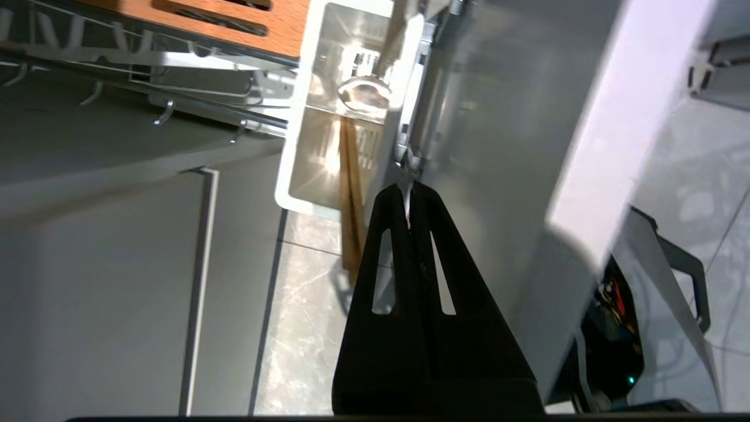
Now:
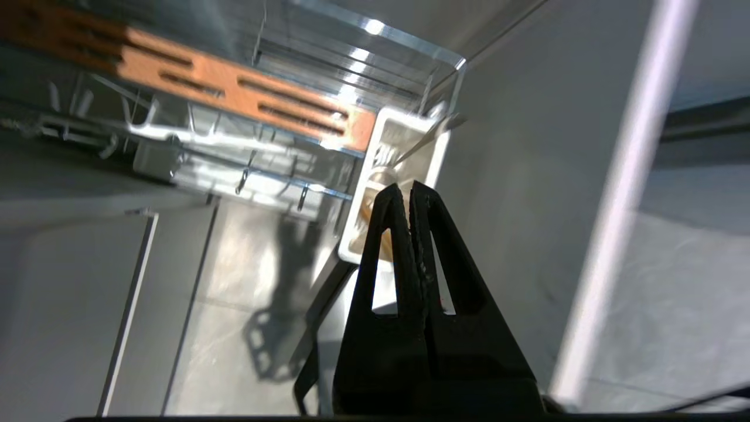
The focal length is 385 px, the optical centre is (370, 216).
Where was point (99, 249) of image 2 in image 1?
[152, 214]
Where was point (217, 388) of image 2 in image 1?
[309, 325]
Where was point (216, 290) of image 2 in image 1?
[302, 232]
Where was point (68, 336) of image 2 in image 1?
[131, 304]
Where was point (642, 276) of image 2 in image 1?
out of view
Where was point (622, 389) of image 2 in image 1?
out of view
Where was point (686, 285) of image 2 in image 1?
out of view
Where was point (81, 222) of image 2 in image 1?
[123, 188]
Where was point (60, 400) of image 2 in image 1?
[138, 360]
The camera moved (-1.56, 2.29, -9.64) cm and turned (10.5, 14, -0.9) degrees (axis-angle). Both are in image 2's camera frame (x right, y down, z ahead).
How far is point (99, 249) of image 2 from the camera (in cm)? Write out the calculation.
In image 1: (152, 214)
Lens distortion: small
With the camera's turn undone = (152, 214) rotated by (-10.5, -14, 0.9) degrees = (-2, 287)
Disparity in x = -2 - 99 = -101 px
Pixels from centre = -2 - 370 = -372 px
Depth = (focal length · move right - pixels from centre · move ahead) / disparity = (385 · (-1.56) - (-372) · (-9.64)) / (-101) = (-600.6 - 3586.08) / (-101) = -4186.68 / (-101) = 41.5 cm
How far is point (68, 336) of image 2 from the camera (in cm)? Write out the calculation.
In image 1: (131, 304)
Lens distortion: small
With the camera's turn undone = (131, 304) rotated by (-10.5, -14, 0.9) degrees = (-55, 408)
Disparity in x = -55 - 68 = -123 px
Pixels from centre = -55 - 370 = -425 px
Depth = (focal length · move right - pixels from centre · move ahead) / disparity = (385 · (-1.56) - (-425) · (-9.64)) / (-123) = (-600.6 - 4097) / (-123) = -4697.6 / (-123) = 38.2 cm
